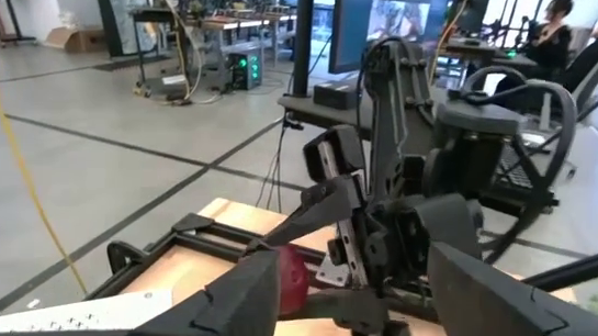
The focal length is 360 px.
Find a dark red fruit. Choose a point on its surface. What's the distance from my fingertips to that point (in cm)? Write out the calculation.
Where the fingertips would meet: at (352, 255), depth ~ 11.0 cm
Dark red fruit: at (291, 265), depth ~ 21.6 cm
Forward = object depth - fingertip depth = 21.6 - 11.0 = 10.6 cm
Right of the fingertips ~ -2.7 cm
Down from the fingertips ~ 2.5 cm
Distance = sqrt(forward**2 + right**2 + down**2) = sqrt(10.6**2 + (-2.7)**2 + 2.5**2) = 11.2 cm
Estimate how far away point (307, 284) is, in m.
0.225
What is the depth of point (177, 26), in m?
4.226
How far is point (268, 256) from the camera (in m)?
0.095
